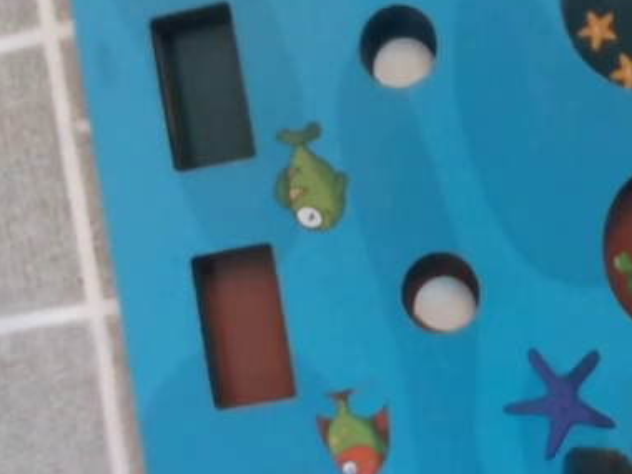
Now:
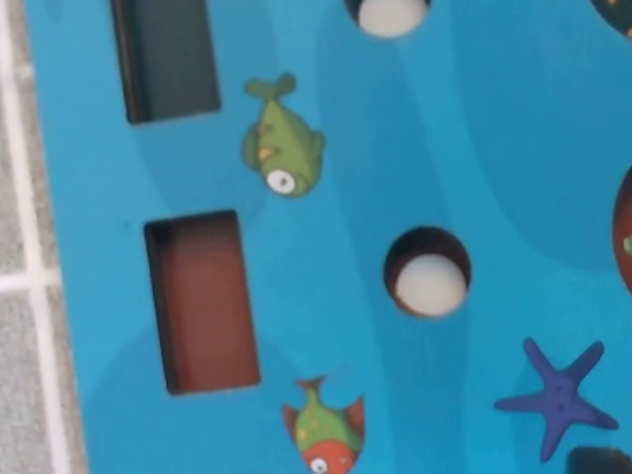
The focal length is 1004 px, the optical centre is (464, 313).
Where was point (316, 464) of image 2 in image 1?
[347, 467]
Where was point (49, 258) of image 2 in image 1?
[107, 291]
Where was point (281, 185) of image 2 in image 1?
[310, 220]
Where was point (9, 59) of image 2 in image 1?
[66, 115]
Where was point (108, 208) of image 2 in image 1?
[158, 246]
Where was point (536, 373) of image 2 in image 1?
[540, 380]
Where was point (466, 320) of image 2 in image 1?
[476, 334]
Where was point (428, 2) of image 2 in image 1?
[434, 55]
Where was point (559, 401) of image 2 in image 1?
[561, 404]
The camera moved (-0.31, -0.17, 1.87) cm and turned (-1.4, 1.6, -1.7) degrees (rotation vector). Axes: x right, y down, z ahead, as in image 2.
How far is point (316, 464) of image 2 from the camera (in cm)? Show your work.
In image 1: (347, 467)
Lens distortion: small
Corrected for the turn = (347, 467) rotated by (1.4, -1.6, 1.7) degrees = (315, 439)
Shift in y = 439 - 464 = -25 px
Pixels from centre = 439 - 313 = 126 px
Depth = (focal length * move down - pixels from centre * move ahead) / shift = (1004 * (-0.17) - 126 * 1.87) / (-25) = (-170.68 - 235.62) / (-25) = -406.3 / (-25) = 16.3 cm
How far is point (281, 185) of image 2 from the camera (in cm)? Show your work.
In image 1: (310, 220)
Lens distortion: small
Corrected for the turn = (310, 220) rotated by (1.4, -1.6, 1.7) degrees = (284, 190)
Shift in y = 190 - 185 = 5 px, too small to triangulate
Estimated depth: about 15.4 cm
